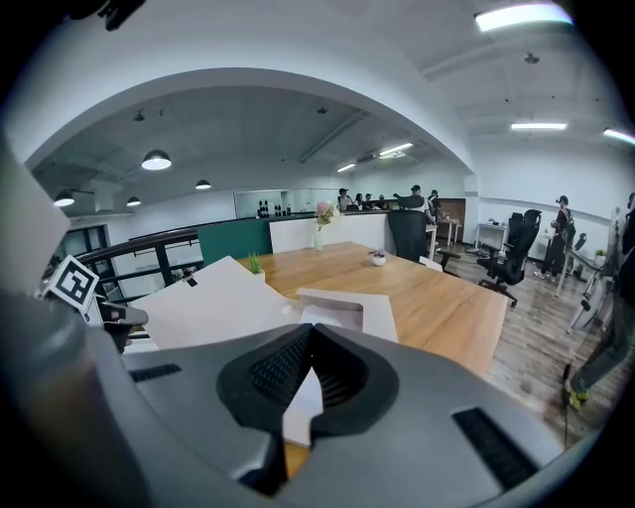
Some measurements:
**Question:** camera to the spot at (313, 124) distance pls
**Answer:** Close to 3.46 meters.

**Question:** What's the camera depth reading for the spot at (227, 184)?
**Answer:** Its depth is about 5.14 meters.

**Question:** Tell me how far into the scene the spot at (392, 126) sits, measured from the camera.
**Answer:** Depth: 3.15 meters.

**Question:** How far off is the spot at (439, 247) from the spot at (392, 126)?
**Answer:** 3.56 meters or so.

